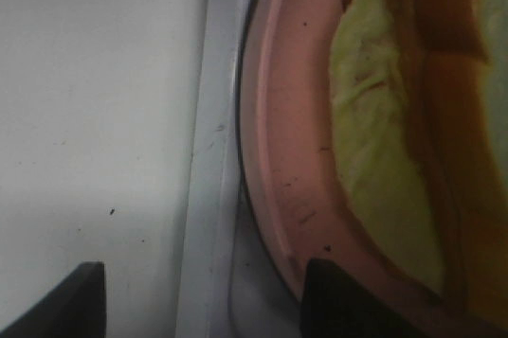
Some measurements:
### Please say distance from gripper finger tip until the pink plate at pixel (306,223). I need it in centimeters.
6.8 cm

